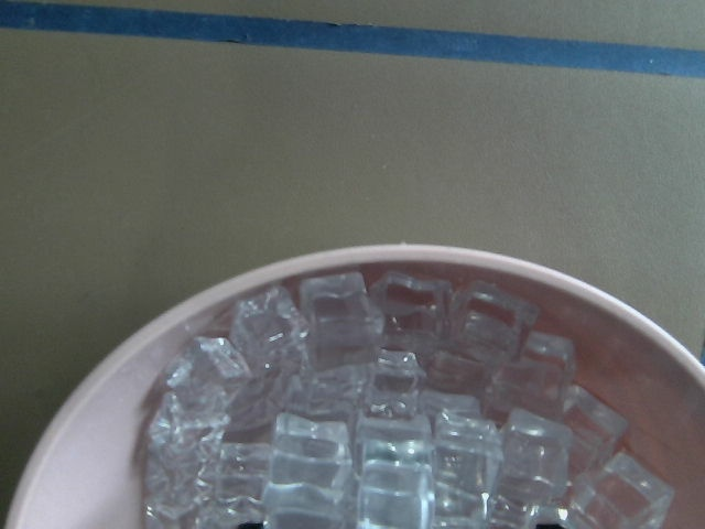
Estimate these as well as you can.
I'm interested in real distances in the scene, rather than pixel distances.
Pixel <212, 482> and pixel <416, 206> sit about 5.0 inches from each other.
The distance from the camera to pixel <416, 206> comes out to 8.2 inches.
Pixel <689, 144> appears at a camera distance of 8.1 inches.
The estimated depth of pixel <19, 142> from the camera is 8.0 inches.
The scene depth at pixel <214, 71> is 7.8 inches.
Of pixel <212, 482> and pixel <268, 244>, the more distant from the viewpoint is pixel <268, 244>.
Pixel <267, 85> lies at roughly 7.9 inches from the camera.
